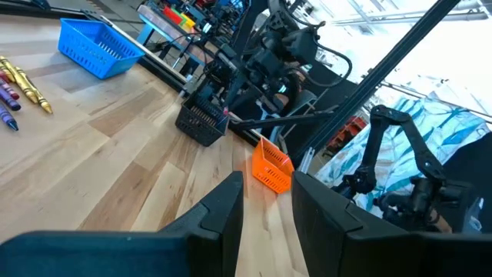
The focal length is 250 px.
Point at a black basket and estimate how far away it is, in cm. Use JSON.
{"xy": [202, 121], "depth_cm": 52.7}
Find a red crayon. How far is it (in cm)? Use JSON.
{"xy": [4, 85], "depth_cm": 30.4}
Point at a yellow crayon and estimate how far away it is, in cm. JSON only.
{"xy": [43, 102], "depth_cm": 32.4}
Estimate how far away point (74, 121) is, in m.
0.345
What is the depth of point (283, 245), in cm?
45.9
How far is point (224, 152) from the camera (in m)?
0.611
